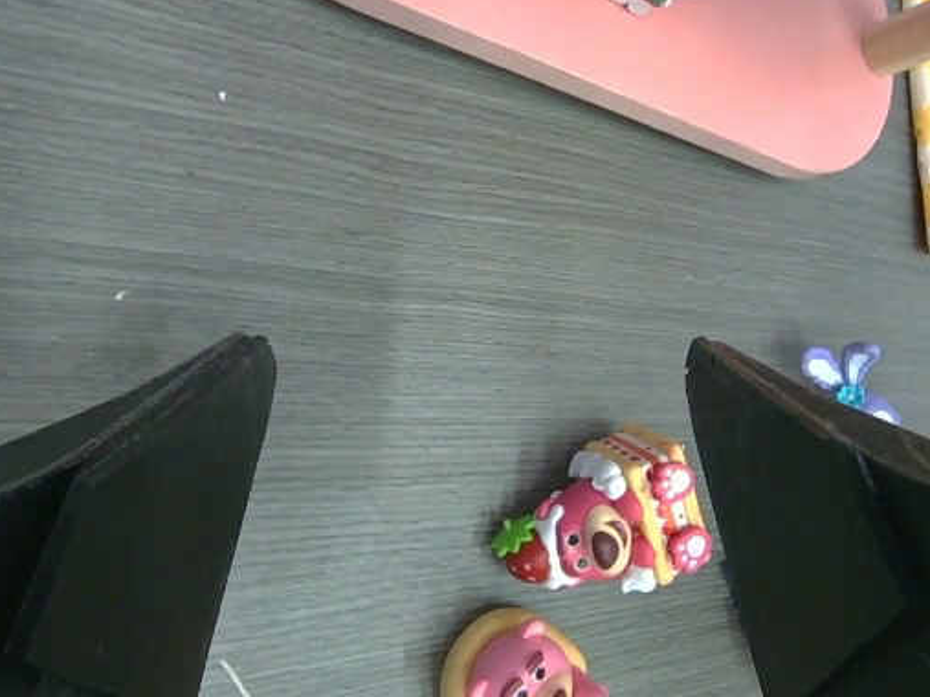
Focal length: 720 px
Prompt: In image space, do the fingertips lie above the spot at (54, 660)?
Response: Yes.

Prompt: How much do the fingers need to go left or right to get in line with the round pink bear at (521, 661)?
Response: Right 1.2 cm.

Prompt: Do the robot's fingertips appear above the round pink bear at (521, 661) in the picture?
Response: Yes.

